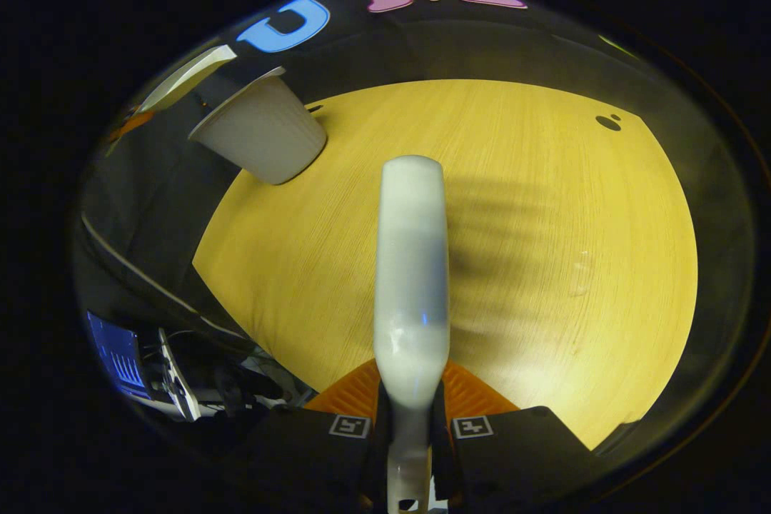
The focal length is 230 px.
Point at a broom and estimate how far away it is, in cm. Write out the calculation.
Location: (410, 271)
Opposite edges: (373, 334), (449, 334)
Span in pixels = 449 − 373 = 76 px
Physical span ≈ 3.5 cm
Distance from the camera = focal length × physical span / span in pixels = 230 × 3.5 / 76 = 10.6 cm
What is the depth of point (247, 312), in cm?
31.9
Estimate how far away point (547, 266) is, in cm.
20.7
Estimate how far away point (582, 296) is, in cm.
18.5
